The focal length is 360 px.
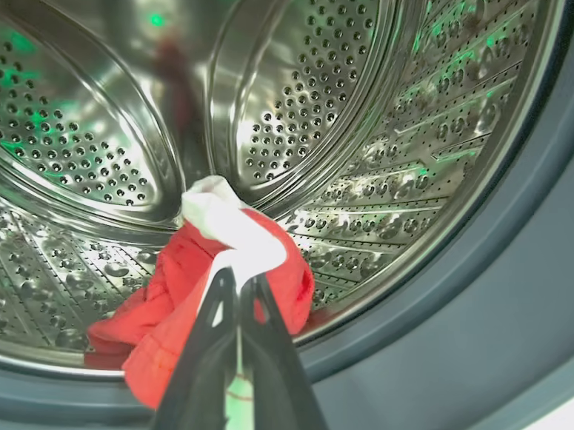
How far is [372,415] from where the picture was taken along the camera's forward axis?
167mm

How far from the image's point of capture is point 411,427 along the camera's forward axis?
0.156 metres

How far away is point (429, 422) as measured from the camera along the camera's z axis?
15.2cm

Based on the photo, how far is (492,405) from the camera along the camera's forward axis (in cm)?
13.9
